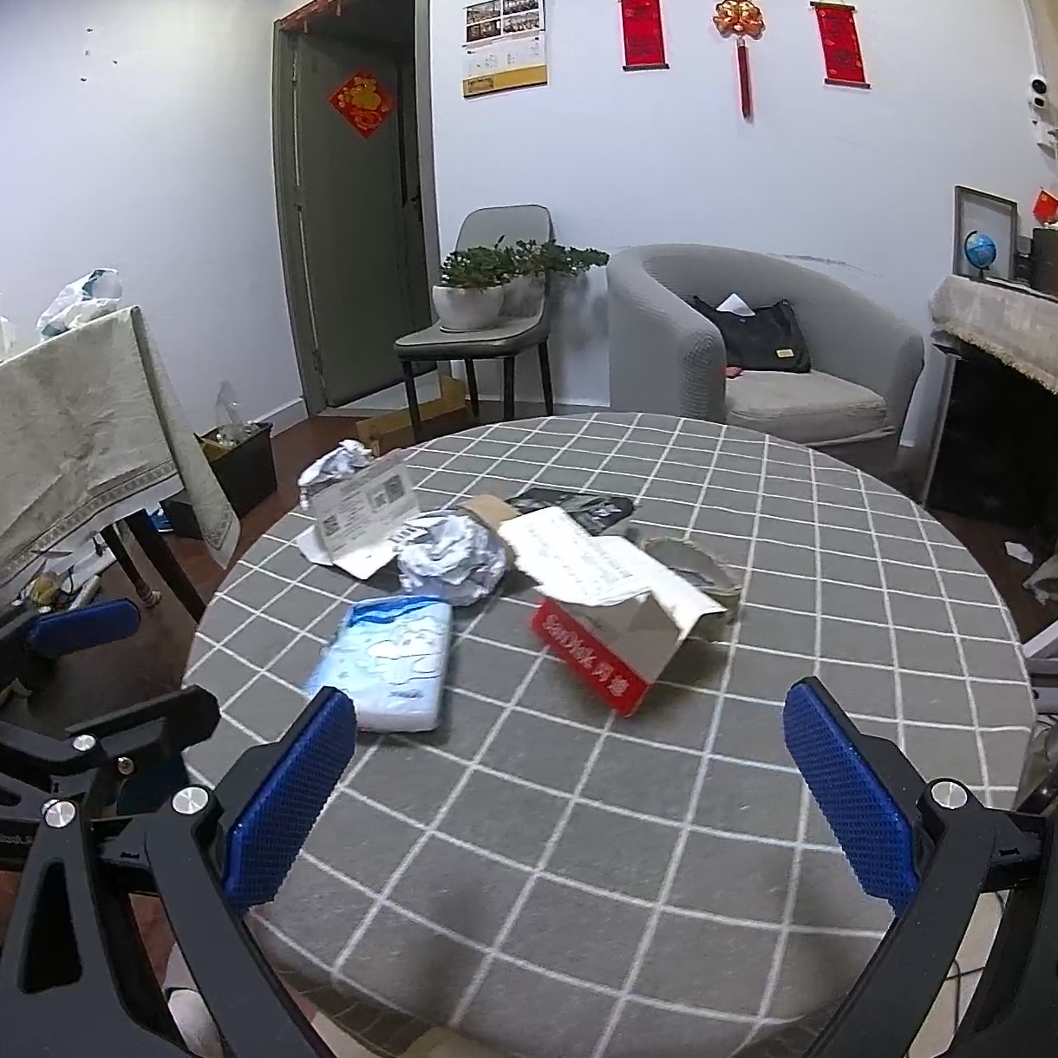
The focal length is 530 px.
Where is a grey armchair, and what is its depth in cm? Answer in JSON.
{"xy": [803, 400], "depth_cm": 104.8}
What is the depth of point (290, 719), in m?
0.201
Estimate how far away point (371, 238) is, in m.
2.283
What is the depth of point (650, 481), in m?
0.384
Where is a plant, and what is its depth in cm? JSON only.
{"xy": [465, 306], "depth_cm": 144.4}
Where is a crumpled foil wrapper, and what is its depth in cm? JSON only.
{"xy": [335, 468], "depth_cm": 28.7}
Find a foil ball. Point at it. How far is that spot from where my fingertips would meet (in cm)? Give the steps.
Where the fingertips would meet: at (571, 678), depth ≈ 12.9 cm
Foil ball: at (453, 555), depth ≈ 25.2 cm
Ahead = object depth - fingertip depth = 25.2 - 12.9 = 12.3 cm
Right of the fingertips ≈ -5.6 cm
Down from the fingertips ≈ -2.5 cm
Total distance = sqrt(ahead^2 + right^2 + down^2) = sqrt(12.3^2 + (-5.6)^2 + (-2.5)^2) = 13.7 cm
